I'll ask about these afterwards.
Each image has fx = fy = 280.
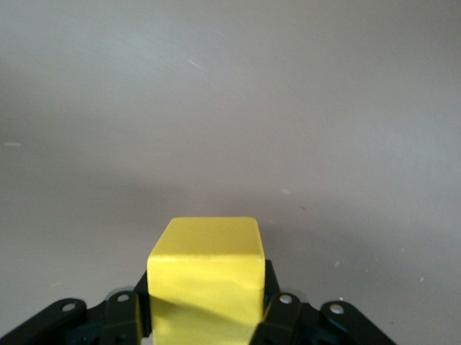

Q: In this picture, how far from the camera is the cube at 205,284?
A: Roughly 5 in.
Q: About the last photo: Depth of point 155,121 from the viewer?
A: Roughly 10 in.
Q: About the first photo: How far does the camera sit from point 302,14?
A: Roughly 9 in.
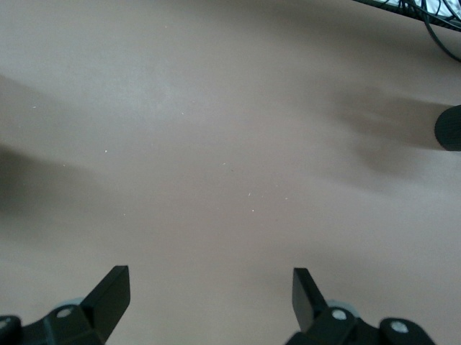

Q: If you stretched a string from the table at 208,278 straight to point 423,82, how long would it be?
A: Roughly 25 in.
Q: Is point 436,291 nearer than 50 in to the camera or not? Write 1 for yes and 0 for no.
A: 1
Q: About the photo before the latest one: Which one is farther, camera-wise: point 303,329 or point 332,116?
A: Point 332,116.
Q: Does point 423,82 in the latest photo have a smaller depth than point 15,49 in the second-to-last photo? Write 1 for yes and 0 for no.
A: 0
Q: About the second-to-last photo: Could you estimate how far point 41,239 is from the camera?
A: Roughly 11 in.
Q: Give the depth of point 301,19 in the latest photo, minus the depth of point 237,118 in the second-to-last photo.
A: 13 in.
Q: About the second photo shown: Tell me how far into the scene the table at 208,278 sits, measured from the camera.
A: Roughly 25 in.
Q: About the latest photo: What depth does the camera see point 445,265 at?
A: Roughly 24 in.
